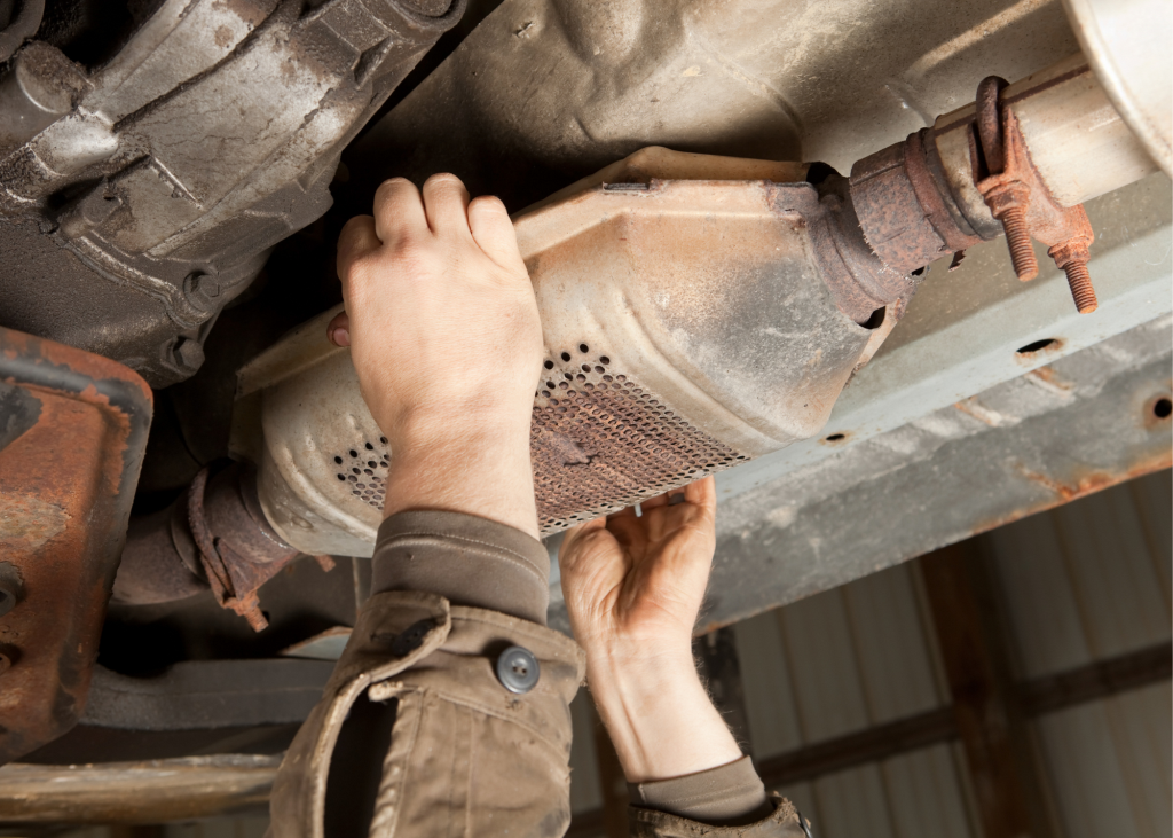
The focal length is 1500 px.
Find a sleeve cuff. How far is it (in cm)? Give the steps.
Position in the image: (465, 561)
Edges: (376, 542), (549, 582)
Apparent size = √((549 − 376)² + (582 − 542)²) = 178 px
True size ≈ 8.7 cm
Depth = focal length × true size ÷ apparent size = 1500 × 8.7 ÷ 178 = 73.3 cm
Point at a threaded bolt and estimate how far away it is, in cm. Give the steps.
Position in the image: (1020, 242)
Edges: (1009, 206), (1029, 279)
Apparent size = √((1029 − 1009)² + (279 − 206)²) = 76 px
True size ≈ 3.7 cm
Depth = focal length × true size ÷ apparent size = 1500 × 3.7 ÷ 76 = 73.0 cm
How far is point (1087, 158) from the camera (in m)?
0.74
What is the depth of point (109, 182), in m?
0.79
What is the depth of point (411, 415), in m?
0.78
